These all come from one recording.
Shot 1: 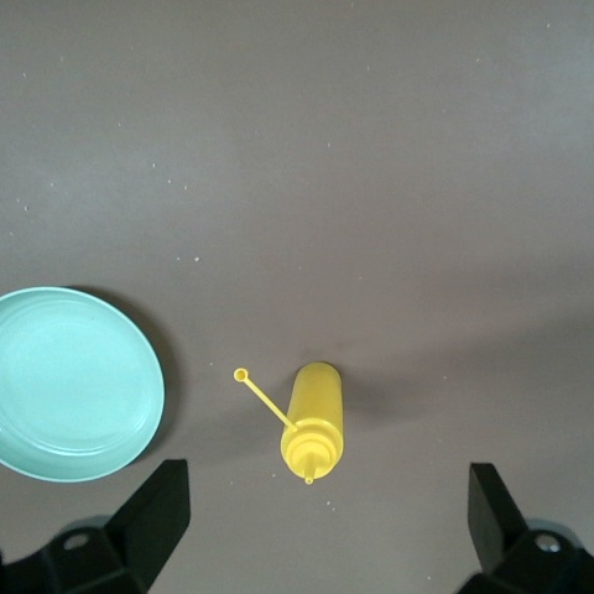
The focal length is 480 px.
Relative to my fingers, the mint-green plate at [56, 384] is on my left.
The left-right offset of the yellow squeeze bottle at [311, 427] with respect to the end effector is 28 millimeters left.
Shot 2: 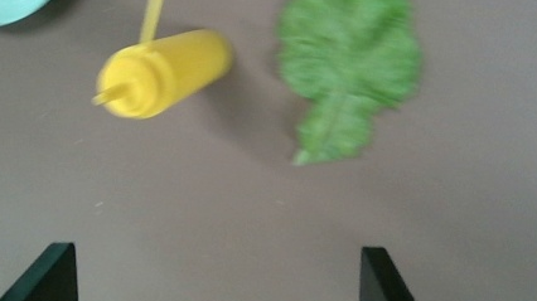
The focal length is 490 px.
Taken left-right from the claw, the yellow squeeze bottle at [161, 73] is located 47 millimeters left.
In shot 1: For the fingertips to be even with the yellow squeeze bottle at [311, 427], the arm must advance 190 millimeters.
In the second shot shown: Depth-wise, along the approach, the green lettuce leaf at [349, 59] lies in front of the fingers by 252 millimeters.
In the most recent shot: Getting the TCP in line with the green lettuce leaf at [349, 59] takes 92 millimeters right and 48 millimeters up.
